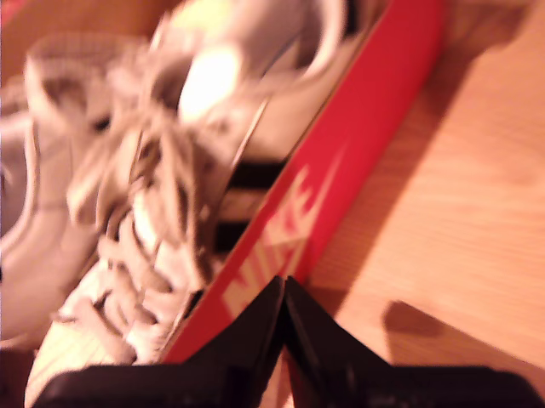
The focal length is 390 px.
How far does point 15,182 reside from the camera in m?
0.20

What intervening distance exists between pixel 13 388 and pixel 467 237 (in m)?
0.30

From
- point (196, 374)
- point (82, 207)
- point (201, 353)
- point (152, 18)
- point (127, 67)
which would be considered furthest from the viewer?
point (152, 18)

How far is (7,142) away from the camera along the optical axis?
19.3 centimetres

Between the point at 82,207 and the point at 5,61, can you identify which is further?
the point at 5,61

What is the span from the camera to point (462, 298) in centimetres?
18.8

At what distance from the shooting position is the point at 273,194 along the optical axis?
0.16m

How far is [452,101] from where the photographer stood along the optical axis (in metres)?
0.24

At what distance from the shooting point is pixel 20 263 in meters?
0.20

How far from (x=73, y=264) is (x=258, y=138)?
134 millimetres

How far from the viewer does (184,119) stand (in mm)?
157

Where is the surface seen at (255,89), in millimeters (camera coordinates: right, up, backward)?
(-9, 47, -158)

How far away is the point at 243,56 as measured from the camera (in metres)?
0.16

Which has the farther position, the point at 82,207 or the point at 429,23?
the point at 429,23

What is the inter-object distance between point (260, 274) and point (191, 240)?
1.41 inches

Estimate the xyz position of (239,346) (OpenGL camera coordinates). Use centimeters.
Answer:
(-0.8, -3.2, -8.6)

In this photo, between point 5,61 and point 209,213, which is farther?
point 5,61

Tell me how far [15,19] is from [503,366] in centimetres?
32.4

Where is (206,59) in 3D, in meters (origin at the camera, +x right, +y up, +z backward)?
(-0.030, 0.061, -0.165)

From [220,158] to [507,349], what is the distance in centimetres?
15.1

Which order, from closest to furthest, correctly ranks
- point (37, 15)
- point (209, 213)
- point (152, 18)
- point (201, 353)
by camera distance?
point (201, 353), point (209, 213), point (37, 15), point (152, 18)

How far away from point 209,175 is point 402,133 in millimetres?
141

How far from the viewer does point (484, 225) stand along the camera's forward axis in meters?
0.20
